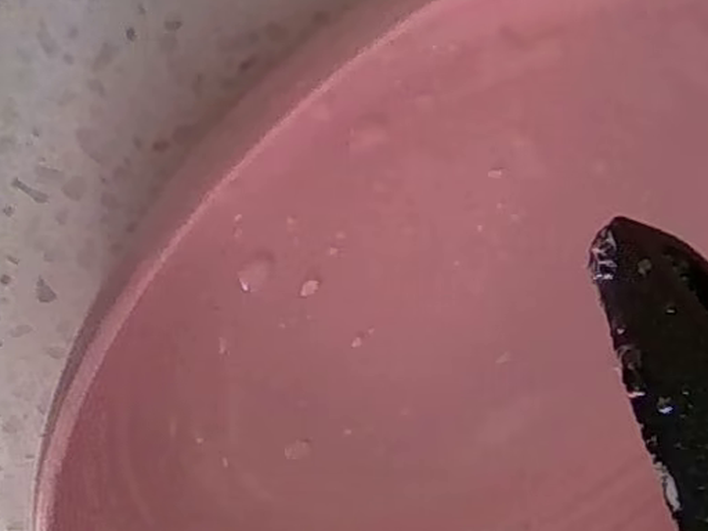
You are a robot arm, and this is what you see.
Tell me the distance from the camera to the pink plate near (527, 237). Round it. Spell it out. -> Eighteen centimetres.
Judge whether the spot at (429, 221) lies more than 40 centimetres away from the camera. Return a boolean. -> False
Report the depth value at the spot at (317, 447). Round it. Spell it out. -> Nineteen centimetres.
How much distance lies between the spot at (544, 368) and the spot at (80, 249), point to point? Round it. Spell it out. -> Eleven centimetres.
